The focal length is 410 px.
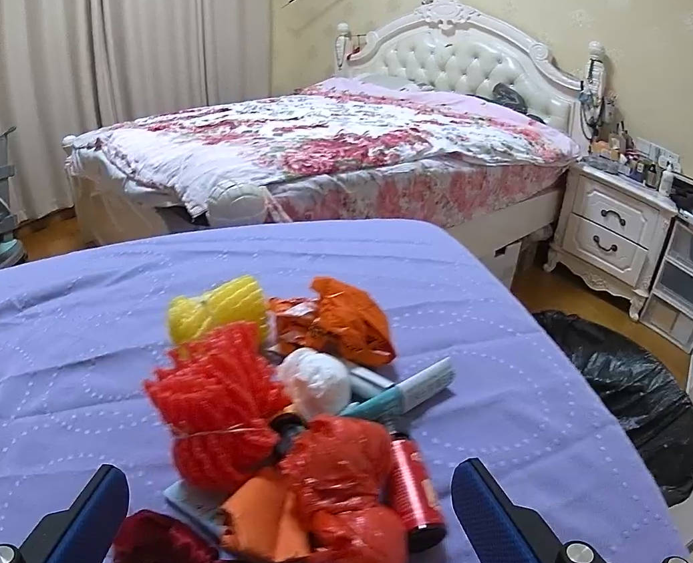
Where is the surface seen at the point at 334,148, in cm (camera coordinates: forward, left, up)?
(86.1, 1.9, 29.0)

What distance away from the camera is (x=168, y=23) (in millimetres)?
2301

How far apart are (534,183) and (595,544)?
1488 mm

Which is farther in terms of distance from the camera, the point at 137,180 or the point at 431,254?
the point at 137,180

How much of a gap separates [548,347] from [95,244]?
7.414 feet

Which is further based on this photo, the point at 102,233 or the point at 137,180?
the point at 102,233

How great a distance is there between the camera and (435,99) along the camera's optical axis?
77.08 inches

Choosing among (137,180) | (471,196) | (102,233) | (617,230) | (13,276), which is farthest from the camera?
(102,233)

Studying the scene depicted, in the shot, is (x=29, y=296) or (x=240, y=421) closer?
(x=240, y=421)

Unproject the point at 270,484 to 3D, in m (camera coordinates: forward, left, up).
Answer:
(0.163, 0.032, -0.089)

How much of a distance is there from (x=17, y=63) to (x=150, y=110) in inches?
41.46

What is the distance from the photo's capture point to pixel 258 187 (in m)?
0.609

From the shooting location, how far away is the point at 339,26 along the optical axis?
2.693 m

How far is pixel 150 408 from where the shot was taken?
217 millimetres

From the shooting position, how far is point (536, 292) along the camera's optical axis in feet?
5.440

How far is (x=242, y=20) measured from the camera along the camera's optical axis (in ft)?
8.800

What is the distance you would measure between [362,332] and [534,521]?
0.571 feet

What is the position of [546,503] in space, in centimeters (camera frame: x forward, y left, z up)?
(17.3, -11.0, -10.9)

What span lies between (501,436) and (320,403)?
109 millimetres

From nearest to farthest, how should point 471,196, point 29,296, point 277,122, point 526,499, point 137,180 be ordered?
point 526,499 → point 29,296 → point 137,180 → point 471,196 → point 277,122

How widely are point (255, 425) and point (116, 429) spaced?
0.102m

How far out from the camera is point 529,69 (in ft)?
6.159

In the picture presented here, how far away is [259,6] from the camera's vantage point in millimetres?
2730
